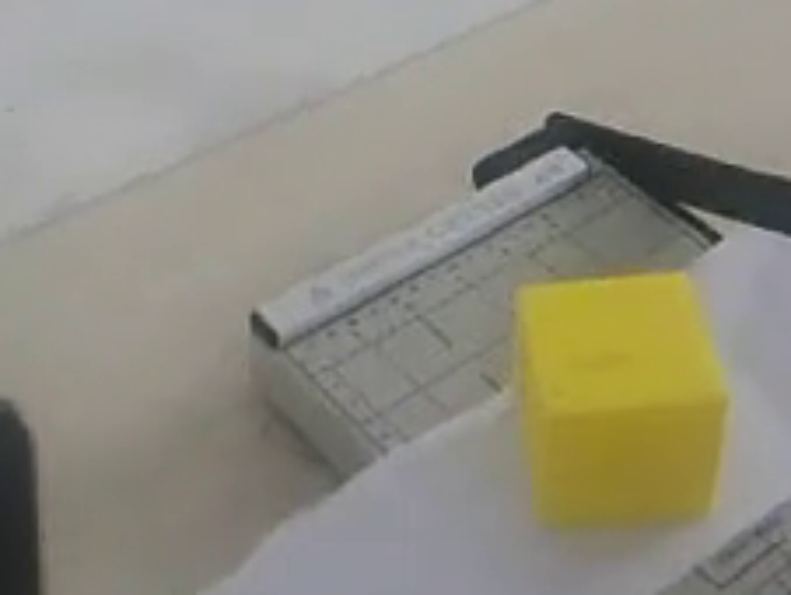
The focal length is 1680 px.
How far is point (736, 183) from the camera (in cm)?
68.3
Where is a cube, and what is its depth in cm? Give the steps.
Position in the image: (621, 372)
Opposite edges: (612, 281), (632, 521)
Span in pixels = √((632 - 612)² + (521 - 281)²) = 241 px
Real span ≈ 8.3 cm
Distance = focal length · real span / span in pixels = 1680 · 8.3 / 241 = 57.9 cm
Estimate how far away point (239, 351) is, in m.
0.697
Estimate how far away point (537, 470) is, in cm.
57.7
